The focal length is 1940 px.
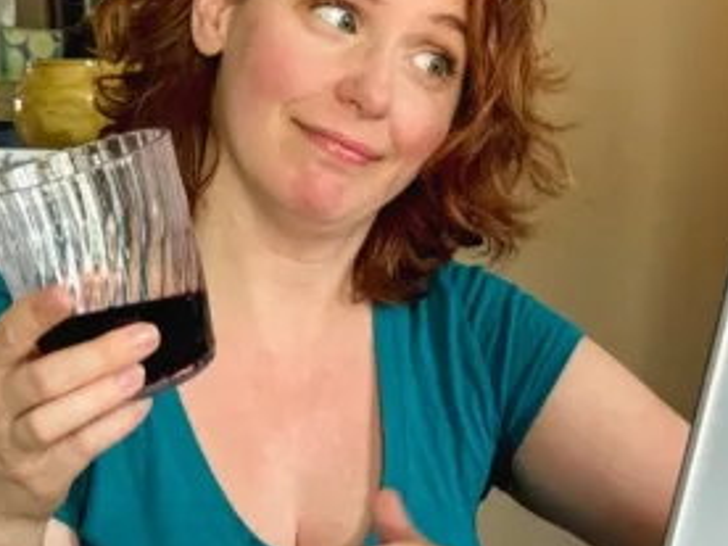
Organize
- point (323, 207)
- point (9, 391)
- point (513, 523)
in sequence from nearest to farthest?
point (9, 391) → point (323, 207) → point (513, 523)

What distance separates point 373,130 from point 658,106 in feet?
5.03

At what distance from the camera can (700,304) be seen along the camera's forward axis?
9.65 feet

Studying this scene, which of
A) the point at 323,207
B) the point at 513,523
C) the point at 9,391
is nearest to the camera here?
the point at 9,391

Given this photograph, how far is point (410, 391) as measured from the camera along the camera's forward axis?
58.1 inches

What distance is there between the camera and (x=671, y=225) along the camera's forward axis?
288 cm

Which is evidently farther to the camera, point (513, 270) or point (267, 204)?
point (513, 270)

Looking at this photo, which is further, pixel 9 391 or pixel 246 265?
pixel 246 265

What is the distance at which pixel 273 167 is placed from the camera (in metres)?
1.41

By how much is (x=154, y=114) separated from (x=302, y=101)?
0.62ft

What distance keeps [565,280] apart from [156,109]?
51.1 inches

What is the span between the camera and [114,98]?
1.61m

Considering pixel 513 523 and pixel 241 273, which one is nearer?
pixel 241 273

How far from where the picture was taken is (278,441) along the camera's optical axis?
1.39 metres

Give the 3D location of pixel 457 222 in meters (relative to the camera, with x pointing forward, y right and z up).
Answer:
(1.58, 0.08, 0.04)

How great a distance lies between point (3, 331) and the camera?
0.91 meters

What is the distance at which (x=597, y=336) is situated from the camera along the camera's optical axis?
2.79 meters

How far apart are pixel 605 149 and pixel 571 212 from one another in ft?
0.38

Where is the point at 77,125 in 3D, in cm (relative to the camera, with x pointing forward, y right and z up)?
(181, -26, 13)

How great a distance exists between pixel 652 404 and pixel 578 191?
1.27 meters

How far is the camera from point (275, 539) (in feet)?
4.43

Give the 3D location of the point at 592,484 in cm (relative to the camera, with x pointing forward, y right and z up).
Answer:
(153, 18, -17)

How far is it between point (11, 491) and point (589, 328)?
6.12ft
